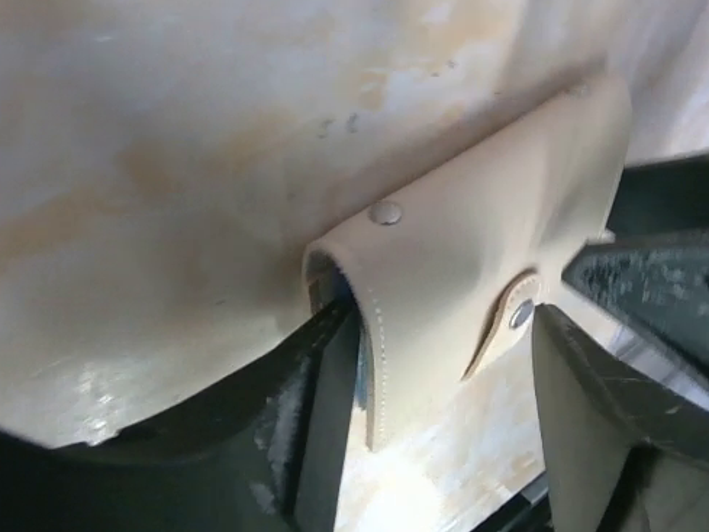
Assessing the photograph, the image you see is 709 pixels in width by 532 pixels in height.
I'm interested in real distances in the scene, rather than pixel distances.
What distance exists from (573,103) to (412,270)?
7.1cm

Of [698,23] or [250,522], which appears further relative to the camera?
[698,23]

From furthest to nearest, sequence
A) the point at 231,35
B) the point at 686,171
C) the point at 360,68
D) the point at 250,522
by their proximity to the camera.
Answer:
1. the point at 686,171
2. the point at 360,68
3. the point at 231,35
4. the point at 250,522

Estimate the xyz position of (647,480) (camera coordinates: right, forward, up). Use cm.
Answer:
(2.7, 5.6, -2.0)

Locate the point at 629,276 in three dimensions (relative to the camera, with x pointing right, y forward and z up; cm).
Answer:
(7.2, 15.5, -0.3)

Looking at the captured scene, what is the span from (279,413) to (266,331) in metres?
0.062

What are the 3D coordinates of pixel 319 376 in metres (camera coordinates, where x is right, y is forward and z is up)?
(-0.005, 0.100, -0.017)

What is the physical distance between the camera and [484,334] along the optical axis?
0.180 meters

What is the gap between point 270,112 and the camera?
114 mm

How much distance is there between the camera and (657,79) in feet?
0.683

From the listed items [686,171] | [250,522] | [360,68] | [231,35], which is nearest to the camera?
[250,522]

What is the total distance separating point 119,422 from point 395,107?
85mm

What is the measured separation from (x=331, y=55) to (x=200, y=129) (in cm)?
2.8

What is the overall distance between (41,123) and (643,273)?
13.4 centimetres

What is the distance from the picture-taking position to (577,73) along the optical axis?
0.172 m

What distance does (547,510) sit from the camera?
44.8 centimetres

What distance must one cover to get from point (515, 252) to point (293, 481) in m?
0.101

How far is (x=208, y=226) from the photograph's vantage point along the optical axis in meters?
0.120

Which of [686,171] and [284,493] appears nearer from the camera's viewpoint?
[284,493]

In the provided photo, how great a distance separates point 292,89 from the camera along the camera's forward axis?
114 mm

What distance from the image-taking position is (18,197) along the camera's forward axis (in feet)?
0.313

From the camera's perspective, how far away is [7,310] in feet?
0.343

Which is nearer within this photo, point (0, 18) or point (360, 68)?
point (0, 18)
